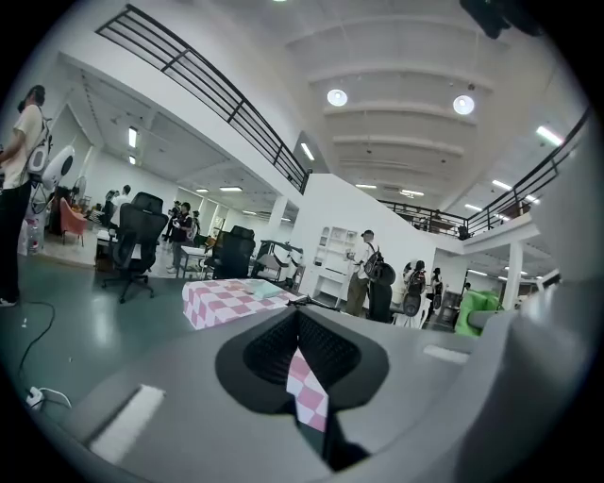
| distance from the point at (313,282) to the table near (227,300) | 294cm |
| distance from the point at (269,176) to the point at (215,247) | 203cm |
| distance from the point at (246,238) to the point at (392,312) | 218cm |
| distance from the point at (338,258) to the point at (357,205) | 154cm |
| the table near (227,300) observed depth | 60cm |
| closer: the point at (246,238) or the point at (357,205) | the point at (246,238) |
